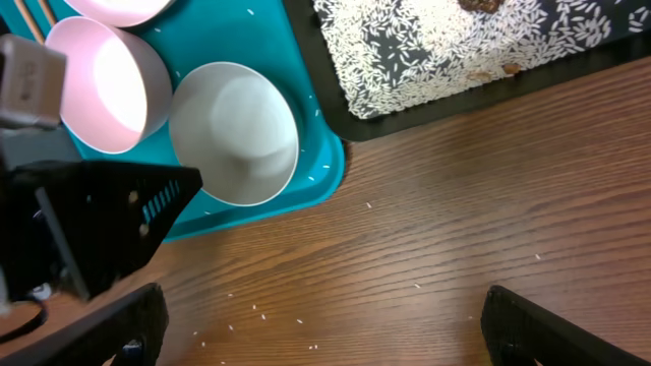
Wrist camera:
Input: Find the depth of the black tray located at 623,51.
Output: 204 millimeters.
Input: how far left right up down to get on the teal tray located at 206,31
Output: 104 millimeters left, 72 millimeters up.
Input: How far in front of the end effector tip, along its axis, is the teal tray located at 206,31?
Output: 247 millimeters.
Input: right shift needed to reach the black tray located at 623,51? Answer yes or no.
Output: Yes.
